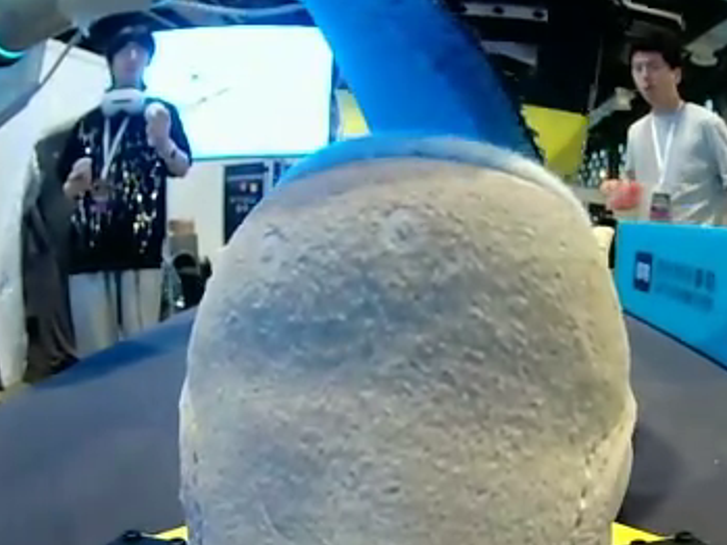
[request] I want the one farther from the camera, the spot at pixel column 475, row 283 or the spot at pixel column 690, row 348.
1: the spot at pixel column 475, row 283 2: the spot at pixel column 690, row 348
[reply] 2
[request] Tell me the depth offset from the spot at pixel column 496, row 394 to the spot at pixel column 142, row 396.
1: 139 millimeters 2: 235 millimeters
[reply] 2
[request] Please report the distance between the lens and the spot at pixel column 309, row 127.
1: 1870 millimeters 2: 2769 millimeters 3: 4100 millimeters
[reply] 1
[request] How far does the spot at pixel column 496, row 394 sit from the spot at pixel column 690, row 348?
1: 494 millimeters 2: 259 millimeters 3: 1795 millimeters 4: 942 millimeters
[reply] 1
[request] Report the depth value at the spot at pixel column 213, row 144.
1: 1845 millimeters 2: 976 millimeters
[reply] 1
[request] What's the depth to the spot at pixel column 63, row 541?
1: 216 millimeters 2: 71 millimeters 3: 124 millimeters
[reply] 3
